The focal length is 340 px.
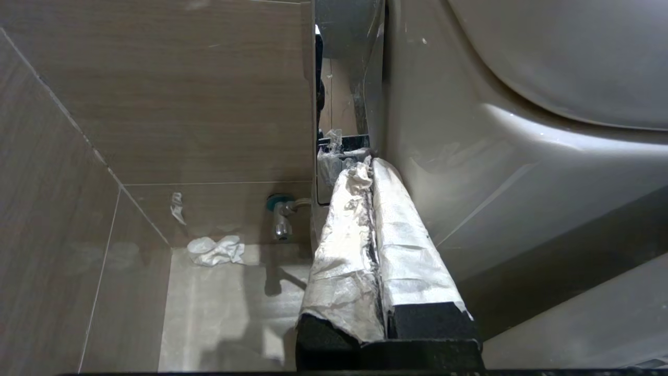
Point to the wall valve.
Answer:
(282, 214)

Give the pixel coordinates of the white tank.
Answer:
(469, 172)

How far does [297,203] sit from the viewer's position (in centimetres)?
62.1
